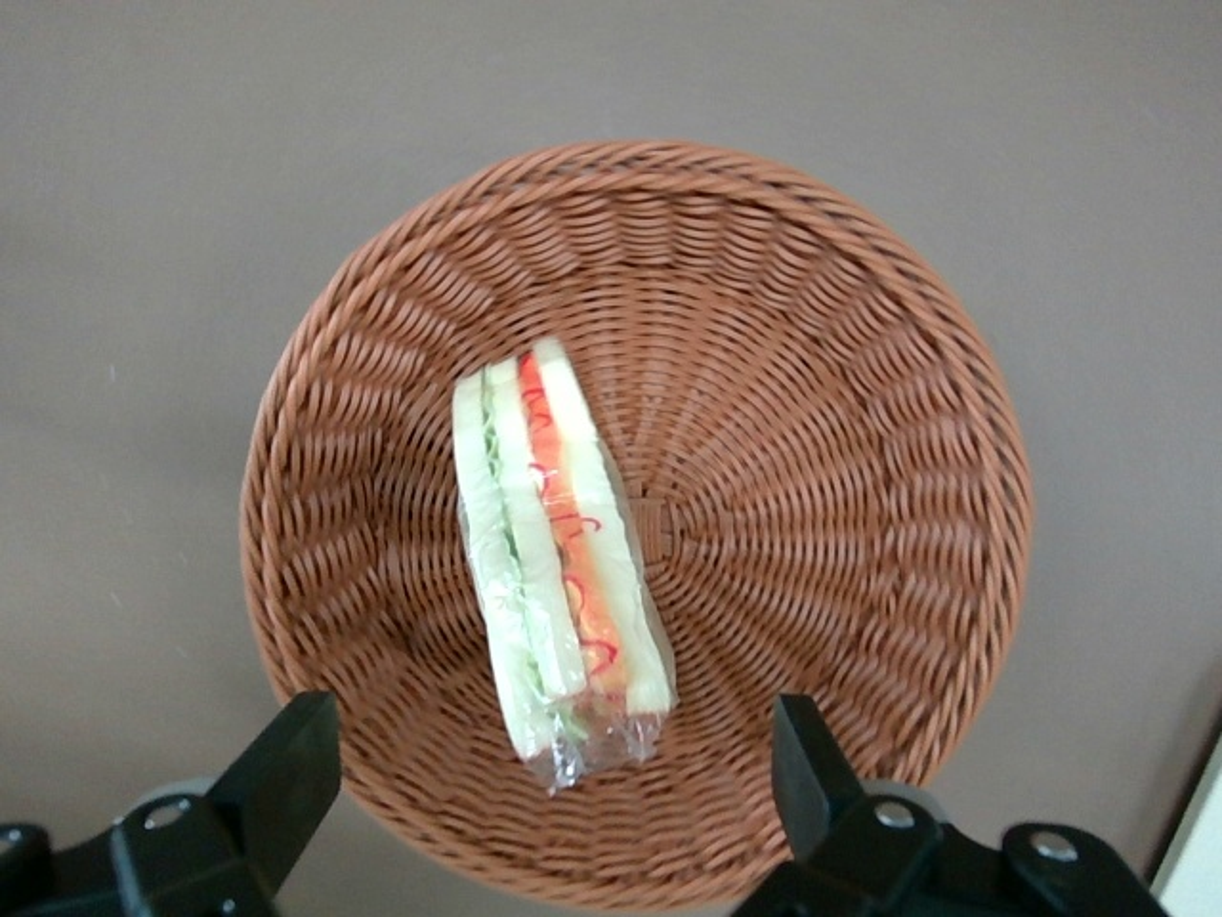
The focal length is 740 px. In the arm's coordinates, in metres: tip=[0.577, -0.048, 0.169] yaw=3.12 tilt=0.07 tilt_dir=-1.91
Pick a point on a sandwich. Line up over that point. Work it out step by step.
Sandwich: at (554, 562)
Where the gripper would land: (571, 611)
Offset right in the image ~ -0.006 m
Offset up in the image ~ 0.015 m
Image right, in the arm's axes = (cos(yaw), sin(yaw)) = (cos(3.12), sin(3.12)) = (-1.000, 0.022)
Image up, in the arm's axes = (-sin(yaw), cos(yaw)) = (-0.022, -1.000)
Move = offset right * image right + offset up * image up = -0.006 * (-1.000, 0.022) + 0.015 * (-0.022, -1.000) = (0.006, -0.015) m
New position = tip + move = (0.577, -0.048) + (0.006, -0.015) = (0.583, -0.063) m
Distance to move = sqrt(0.006**2 + (-0.015)**2) = 0.016 m
Lined up already (within 0.02 m)? 0.016 < 0.02, so yes
